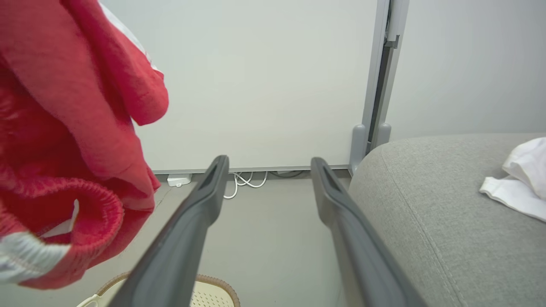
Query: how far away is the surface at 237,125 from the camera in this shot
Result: about 71.5 cm
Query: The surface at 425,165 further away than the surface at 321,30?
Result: no
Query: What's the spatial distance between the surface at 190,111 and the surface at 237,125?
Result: about 16.5 cm
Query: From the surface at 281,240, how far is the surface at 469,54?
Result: about 73.7 cm
